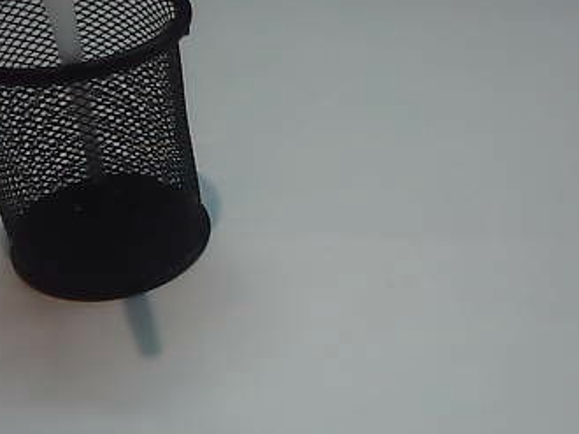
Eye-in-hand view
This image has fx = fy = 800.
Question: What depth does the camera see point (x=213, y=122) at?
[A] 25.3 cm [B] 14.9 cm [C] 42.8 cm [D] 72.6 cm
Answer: [C] 42.8 cm

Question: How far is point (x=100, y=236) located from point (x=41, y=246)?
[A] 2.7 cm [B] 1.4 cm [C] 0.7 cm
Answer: [A] 2.7 cm

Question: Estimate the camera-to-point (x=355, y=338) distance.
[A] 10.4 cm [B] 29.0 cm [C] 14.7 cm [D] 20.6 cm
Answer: [B] 29.0 cm

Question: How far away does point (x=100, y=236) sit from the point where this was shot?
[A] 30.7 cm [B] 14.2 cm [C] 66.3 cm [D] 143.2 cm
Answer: [A] 30.7 cm

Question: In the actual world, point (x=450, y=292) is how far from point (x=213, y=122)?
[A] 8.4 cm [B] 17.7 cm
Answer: [B] 17.7 cm

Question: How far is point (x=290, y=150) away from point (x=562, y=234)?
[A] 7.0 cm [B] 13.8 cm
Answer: [B] 13.8 cm

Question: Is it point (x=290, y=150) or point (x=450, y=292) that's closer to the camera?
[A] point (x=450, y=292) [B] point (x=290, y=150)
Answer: [A] point (x=450, y=292)

